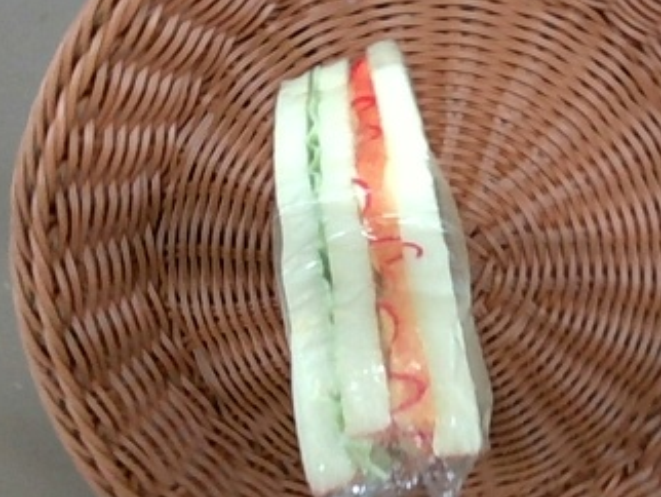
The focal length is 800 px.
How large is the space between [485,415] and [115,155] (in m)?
0.16

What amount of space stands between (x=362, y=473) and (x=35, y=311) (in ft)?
0.48

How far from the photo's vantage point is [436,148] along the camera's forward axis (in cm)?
29.8

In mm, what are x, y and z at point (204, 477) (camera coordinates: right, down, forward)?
(-49, 90, 318)

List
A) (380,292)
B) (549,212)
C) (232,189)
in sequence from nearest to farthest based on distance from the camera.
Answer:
(380,292), (549,212), (232,189)

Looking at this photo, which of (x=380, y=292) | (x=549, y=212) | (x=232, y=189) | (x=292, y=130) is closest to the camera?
(x=380, y=292)

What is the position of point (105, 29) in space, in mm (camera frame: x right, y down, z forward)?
(-71, -70, 265)

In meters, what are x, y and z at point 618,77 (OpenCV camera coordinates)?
(0.107, -0.064, 0.286)

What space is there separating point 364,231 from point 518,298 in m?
0.10

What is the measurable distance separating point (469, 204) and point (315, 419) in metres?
0.12

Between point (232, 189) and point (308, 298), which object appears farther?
point (232, 189)

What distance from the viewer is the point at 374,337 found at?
0.710 ft

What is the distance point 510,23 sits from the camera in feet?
0.95

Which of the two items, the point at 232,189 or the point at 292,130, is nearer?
the point at 292,130

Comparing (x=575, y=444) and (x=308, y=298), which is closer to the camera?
(x=308, y=298)

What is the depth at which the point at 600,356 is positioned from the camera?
0.30 m

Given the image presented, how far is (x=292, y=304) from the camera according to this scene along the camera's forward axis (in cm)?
23.0

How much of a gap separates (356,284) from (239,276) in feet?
0.34

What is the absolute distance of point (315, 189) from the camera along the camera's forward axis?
24.6cm

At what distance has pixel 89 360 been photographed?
0.30 metres

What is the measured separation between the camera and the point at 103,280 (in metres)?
0.31

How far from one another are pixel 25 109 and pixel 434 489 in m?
0.23

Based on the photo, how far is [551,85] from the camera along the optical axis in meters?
0.29
